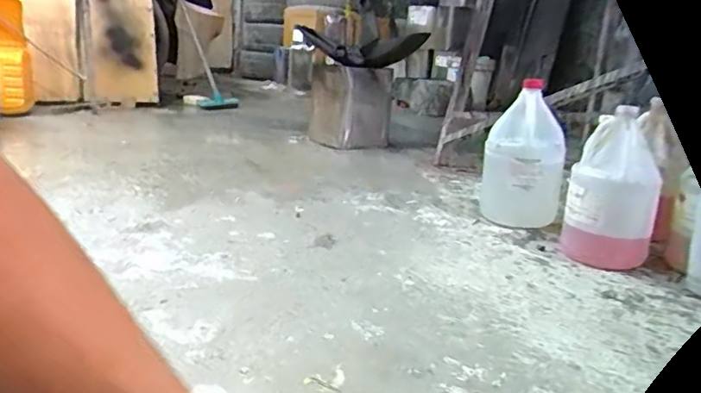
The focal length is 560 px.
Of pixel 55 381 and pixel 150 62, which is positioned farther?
pixel 150 62

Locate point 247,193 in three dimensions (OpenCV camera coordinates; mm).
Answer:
(-249, -7, 1342)

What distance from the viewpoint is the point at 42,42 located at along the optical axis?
7.738 ft

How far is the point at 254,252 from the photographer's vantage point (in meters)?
0.98

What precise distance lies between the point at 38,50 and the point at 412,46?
1563 millimetres

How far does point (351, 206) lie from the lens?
129.6 centimetres

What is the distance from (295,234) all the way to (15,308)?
0.82 m

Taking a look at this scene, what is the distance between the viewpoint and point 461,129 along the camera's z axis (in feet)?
5.56

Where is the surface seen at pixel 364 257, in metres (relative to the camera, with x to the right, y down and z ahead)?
(0.025, 0.109, 0.995)

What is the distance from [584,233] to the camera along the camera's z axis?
3.351 feet

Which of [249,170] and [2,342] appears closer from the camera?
[2,342]

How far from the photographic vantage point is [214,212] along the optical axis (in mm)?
1185

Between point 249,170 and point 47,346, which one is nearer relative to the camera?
point 47,346

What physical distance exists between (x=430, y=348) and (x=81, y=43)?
220.0 cm

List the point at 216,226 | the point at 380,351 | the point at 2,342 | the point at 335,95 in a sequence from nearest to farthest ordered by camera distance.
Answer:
1. the point at 2,342
2. the point at 380,351
3. the point at 216,226
4. the point at 335,95

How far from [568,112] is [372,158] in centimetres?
72.3

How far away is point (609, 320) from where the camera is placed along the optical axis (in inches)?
32.25

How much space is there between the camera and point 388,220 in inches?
48.25

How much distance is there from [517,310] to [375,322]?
0.22m

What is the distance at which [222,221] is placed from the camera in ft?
3.69

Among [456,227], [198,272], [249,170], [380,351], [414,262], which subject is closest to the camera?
[380,351]

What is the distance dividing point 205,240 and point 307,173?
60.2 cm

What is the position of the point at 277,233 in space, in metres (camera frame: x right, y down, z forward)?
(-0.139, 0.072, 1.063)
